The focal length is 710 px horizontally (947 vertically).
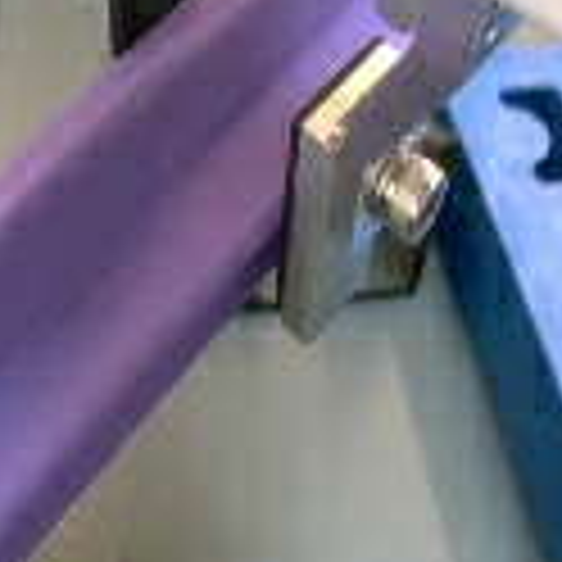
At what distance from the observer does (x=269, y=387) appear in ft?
1.060

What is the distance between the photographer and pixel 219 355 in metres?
0.329

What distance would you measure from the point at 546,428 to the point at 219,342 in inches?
5.56

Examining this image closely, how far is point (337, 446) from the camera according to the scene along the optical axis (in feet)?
1.021

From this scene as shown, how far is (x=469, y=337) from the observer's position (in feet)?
1.137

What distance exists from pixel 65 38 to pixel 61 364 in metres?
0.366

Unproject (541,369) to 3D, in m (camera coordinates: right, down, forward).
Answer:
(0.100, 0.026, 0.287)

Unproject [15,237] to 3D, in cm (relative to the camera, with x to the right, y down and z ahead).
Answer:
(-4.0, -0.5, 10.4)

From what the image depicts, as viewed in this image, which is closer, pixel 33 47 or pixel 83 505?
pixel 83 505

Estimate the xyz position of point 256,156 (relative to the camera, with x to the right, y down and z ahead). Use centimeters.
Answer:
(-0.5, -1.7, 13.2)

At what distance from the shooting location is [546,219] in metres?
0.319

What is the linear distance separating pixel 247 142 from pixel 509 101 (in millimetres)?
265

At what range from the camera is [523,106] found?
370 mm

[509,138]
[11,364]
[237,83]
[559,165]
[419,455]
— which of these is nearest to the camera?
[11,364]

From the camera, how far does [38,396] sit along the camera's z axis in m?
0.104

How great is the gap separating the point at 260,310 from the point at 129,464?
87mm

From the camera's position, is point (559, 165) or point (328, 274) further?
point (559, 165)

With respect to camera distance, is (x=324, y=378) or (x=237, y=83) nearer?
(x=237, y=83)

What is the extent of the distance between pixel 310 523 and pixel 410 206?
199 mm

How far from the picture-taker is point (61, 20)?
1.459 ft

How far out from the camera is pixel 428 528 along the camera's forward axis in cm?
29.6

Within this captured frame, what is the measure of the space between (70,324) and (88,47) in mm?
352

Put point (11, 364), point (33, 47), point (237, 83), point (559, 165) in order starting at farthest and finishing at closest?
point (33, 47) → point (559, 165) → point (237, 83) → point (11, 364)
